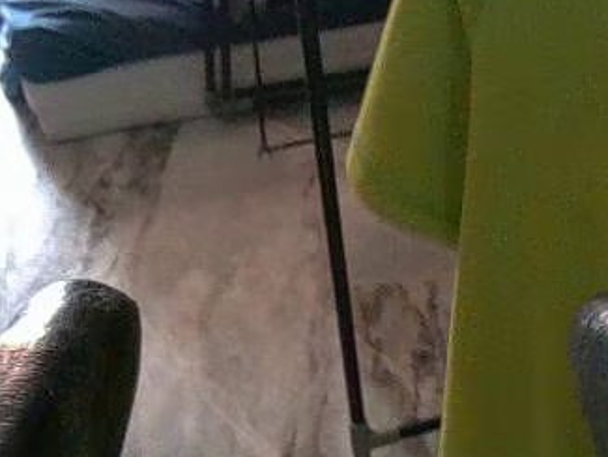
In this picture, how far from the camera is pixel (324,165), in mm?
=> Depth: 757 millimetres.
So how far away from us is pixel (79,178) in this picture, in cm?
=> Roughly 129.2 centimetres from the viewpoint.
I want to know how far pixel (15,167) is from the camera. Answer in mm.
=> It's roughly 1318 millimetres from the lens.
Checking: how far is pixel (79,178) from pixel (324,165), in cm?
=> I'd say 66.7 centimetres.
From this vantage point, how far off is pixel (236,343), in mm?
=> Roughly 1012 millimetres.
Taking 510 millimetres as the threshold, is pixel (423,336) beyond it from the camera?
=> Yes
